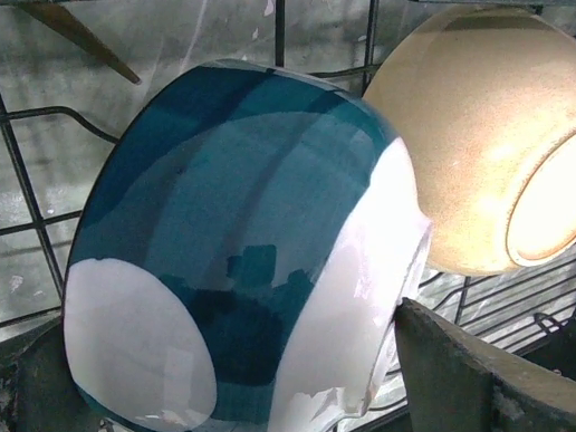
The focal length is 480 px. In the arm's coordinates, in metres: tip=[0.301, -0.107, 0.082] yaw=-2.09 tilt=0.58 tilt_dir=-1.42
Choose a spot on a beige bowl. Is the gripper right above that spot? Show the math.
Beige bowl: at (492, 92)
Where the gripper would land: (257, 305)
Error right in the picture ≈ 0.089 m
Error up in the picture ≈ 0.056 m
Picture right, in the arm's axes = (cos(yaw), sin(yaw)) = (cos(-2.09), sin(-2.09)) = (-0.496, -0.868)
Picture up, in the arm's axes = (-sin(yaw), cos(yaw)) = (0.868, -0.496)
Move = error right · picture right + error up · picture up = 0.089 · (-0.496, -0.868) + 0.056 · (0.868, -0.496) = (0.004, -0.105) m
Goal = tip + move = (0.301, -0.107) + (0.004, -0.105) = (0.305, -0.212) m
Distance to move = √(0.004² + (-0.105)²) = 0.105 m
Lined up (within 0.02 m)? 0.105 ≥ 0.02, so no
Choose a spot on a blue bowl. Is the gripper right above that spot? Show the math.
Blue bowl: at (249, 250)
Where the gripper would land: (257, 305)
Error right in the picture ≈ -0.018 m
Error up in the picture ≈ 0.045 m
Picture right, in the arm's axes = (cos(yaw), sin(yaw)) = (cos(-2.09), sin(-2.09)) = (-0.496, -0.868)
Picture up, in the arm's axes = (-sin(yaw), cos(yaw)) = (0.868, -0.496)
Move = error right · picture right + error up · picture up = -0.018 · (-0.496, -0.868) + 0.045 · (0.868, -0.496) = (0.048, -0.007) m
Goal = tip + move = (0.301, -0.107) + (0.048, -0.007) = (0.349, -0.114) m
Distance to move = √(0.048² + (-0.007)²) = 0.049 m
Lined up (within 0.02 m)? 0.049 ≥ 0.02, so no
